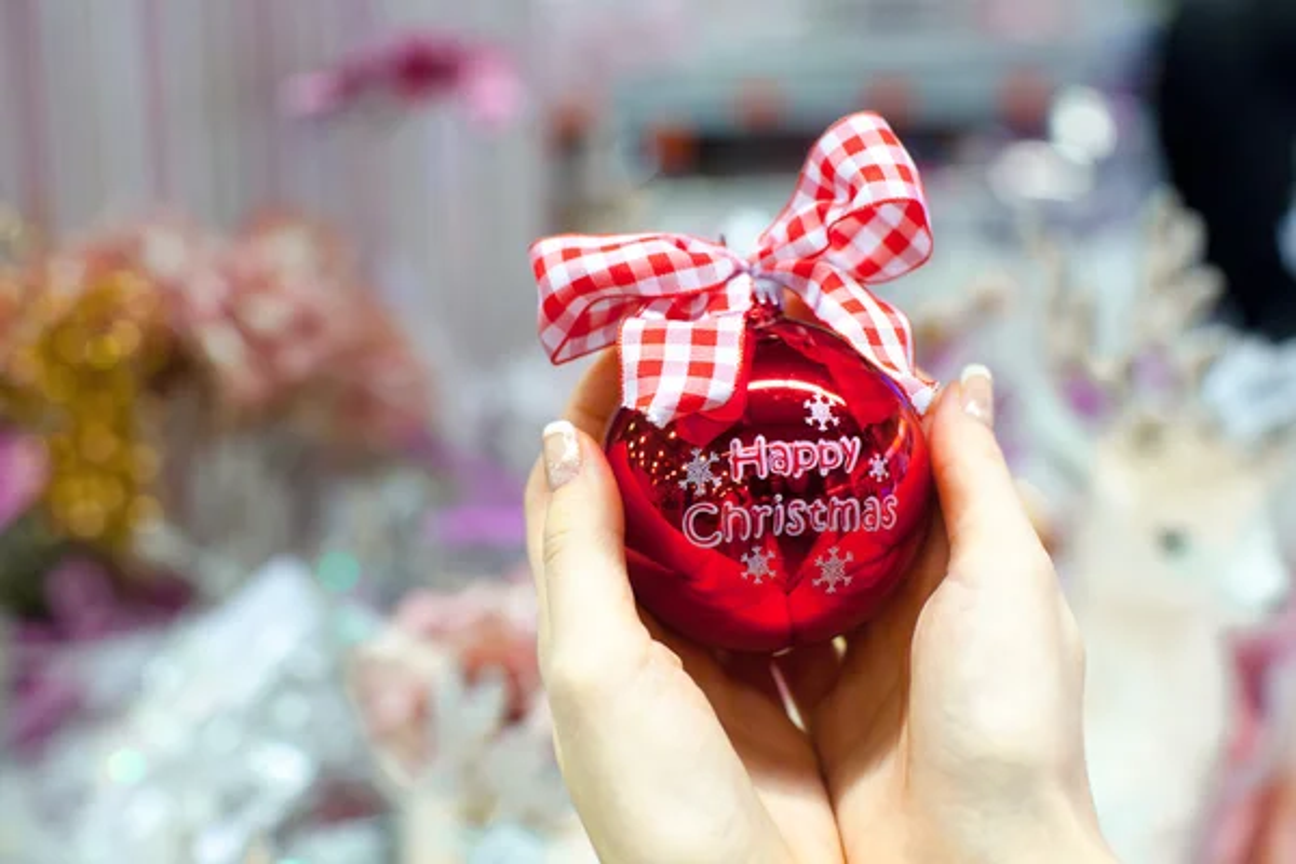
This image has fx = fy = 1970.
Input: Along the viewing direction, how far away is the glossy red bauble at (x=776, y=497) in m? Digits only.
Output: 0.475
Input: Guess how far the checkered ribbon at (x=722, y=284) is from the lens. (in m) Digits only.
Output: 0.492
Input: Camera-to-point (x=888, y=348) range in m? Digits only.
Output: 0.473
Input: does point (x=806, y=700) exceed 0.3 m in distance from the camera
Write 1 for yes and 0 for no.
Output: 1
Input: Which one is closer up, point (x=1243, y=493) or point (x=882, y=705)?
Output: point (x=882, y=705)
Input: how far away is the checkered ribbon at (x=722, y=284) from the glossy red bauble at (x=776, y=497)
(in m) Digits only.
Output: 0.057
